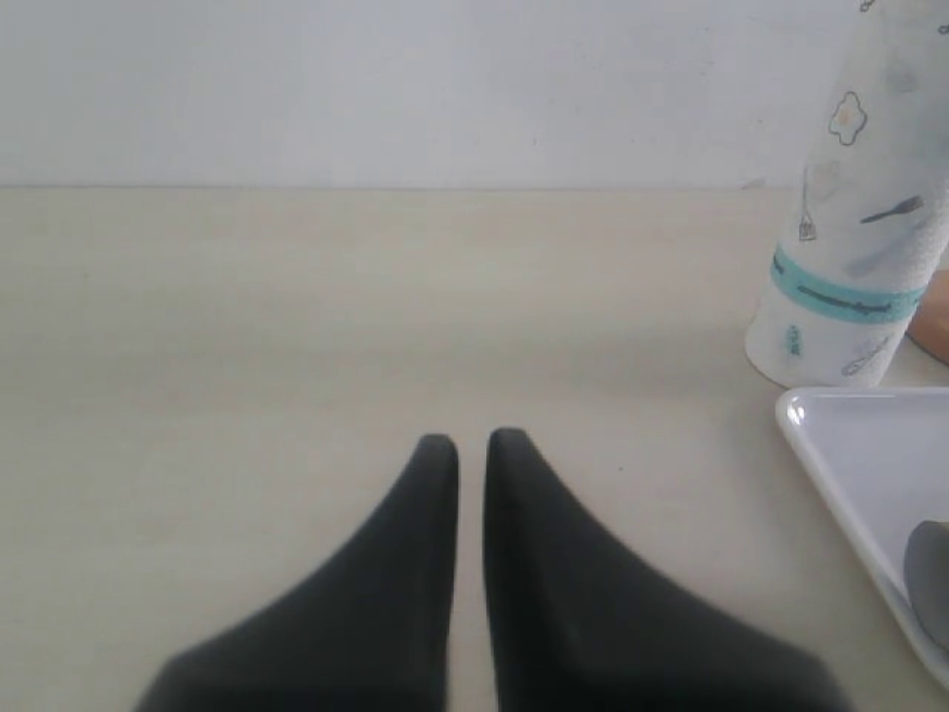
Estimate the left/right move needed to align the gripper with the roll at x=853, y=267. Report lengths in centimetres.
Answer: It's 19.8 cm right.
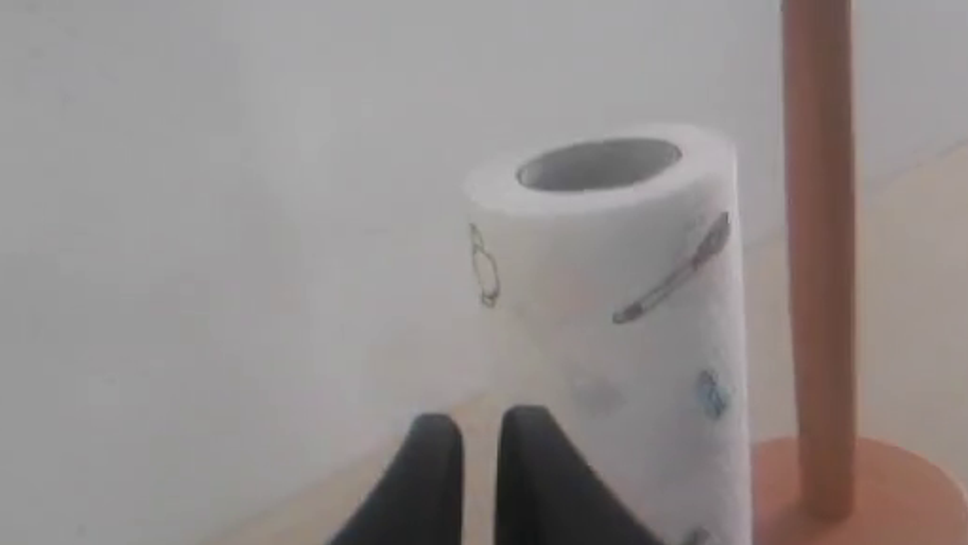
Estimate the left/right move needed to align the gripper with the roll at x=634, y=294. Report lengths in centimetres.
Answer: It's 3.8 cm right.
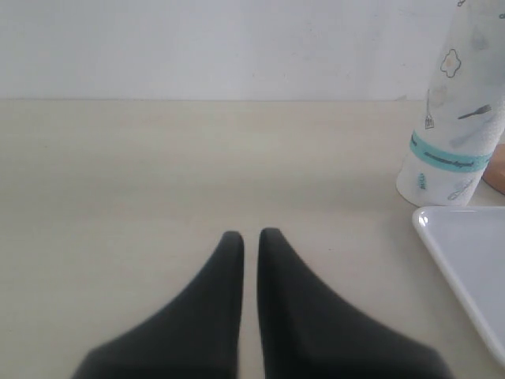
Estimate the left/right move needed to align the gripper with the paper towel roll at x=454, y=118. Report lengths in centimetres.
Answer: It's 19.2 cm right.
